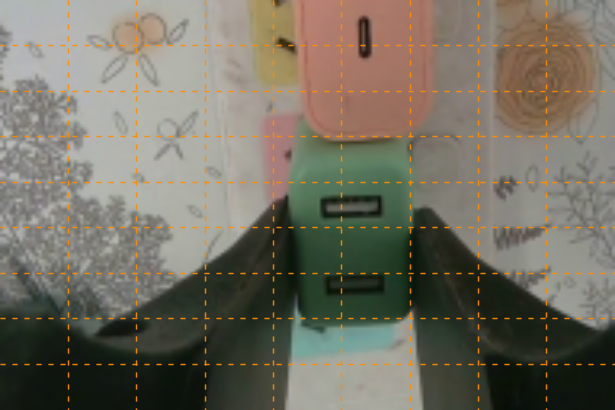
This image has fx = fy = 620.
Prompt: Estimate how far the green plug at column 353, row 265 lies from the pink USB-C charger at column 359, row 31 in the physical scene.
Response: approx. 0.048 metres

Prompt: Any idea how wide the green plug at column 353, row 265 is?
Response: approx. 0.025 metres

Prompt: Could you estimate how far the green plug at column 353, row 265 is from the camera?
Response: approx. 0.127 metres

